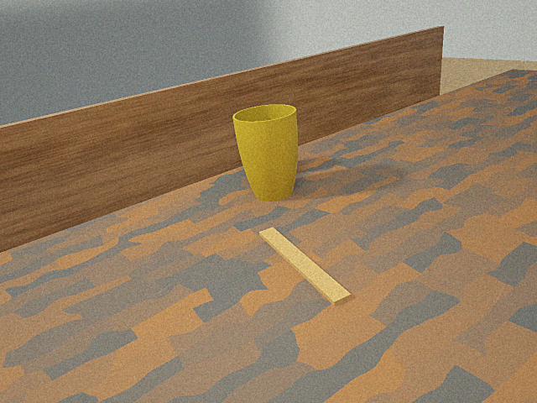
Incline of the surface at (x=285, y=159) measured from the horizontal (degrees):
84
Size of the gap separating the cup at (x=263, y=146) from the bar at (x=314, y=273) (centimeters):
7.5
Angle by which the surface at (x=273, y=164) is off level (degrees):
84
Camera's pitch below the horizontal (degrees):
26
